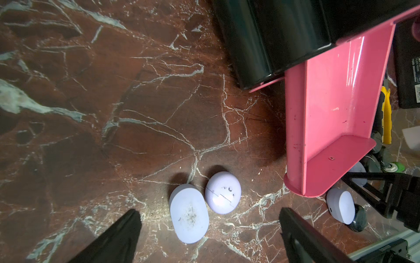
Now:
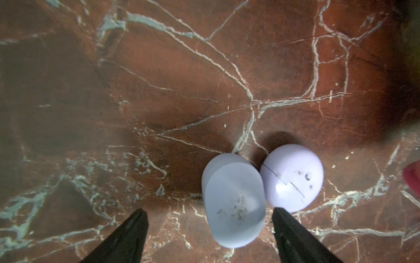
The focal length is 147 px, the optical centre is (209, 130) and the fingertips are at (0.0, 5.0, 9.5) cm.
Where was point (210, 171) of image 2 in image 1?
[172, 196]
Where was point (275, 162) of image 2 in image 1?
[211, 184]
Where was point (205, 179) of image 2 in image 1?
[170, 202]
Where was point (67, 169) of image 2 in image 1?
[80, 213]
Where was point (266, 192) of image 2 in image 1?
[208, 203]
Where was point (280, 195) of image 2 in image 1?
[215, 203]
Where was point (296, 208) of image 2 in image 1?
[228, 211]
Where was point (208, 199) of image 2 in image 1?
[172, 213]
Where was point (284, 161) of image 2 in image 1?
[215, 182]
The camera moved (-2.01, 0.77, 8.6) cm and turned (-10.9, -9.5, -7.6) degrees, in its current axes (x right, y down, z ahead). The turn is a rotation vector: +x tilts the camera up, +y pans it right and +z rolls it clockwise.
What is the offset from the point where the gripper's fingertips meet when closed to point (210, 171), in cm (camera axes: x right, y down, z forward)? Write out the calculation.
Match in image 1: (172, 196)
Lens distortion: small
Without the rotation = (172, 196) rotated by (10.9, 9.5, 7.6) degrees = (193, 160)
Shift in x = 193 - 210 = -17 px
Pixels from centre = 193 - 209 = -16 px
Depth = (focal length · move right - pixels from centre · move ahead) / shift = (147 · (-2.01) - (-16) · 8.6) / (-17) = (-295.47 - (-137.6)) / (-17) = -157.87 / (-17) = 9.3 cm
Right of the camera ≈ 0.1 cm
Down from the camera ≈ 2.4 cm
Offset = (right, down, depth) - fingertips = (0.1, 2.4, 9.3) - (0.0, 5.0, 9.5) = (0.1, -2.6, -0.2) cm
Between the fingers? no
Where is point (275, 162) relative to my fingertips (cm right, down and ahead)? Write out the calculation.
Match in image 1: (211, 184)
Lens distortion: small
Without the rotation = (211, 184) rotated by (10.9, 9.5, 7.6) degrees = (230, 156)
Shift in x = 230 - 275 = -45 px
Pixels from centre = 230 - 209 = 21 px
Depth = (focal length · move right - pixels from centre · move ahead) / shift = (147 · (-2.01) - 21 · 8.6) / (-45) = (-295.47 - 180.6) / (-45) = -476.07 / (-45) = 10.6 cm
Right of the camera = (x - centre x) · depth / focal length = (275 - 209) · 10.6 / 147 = 4.8 cm
Down from the camera = (y - centre y) · depth / focal length = (162 - 130) · 10.6 / 147 = 2.3 cm
Offset = (right, down, depth) - fingertips = (4.8, 2.3, 10.6) - (0.0, 5.0, 9.5) = (4.8, -2.7, 1.1) cm
Between the fingers? no
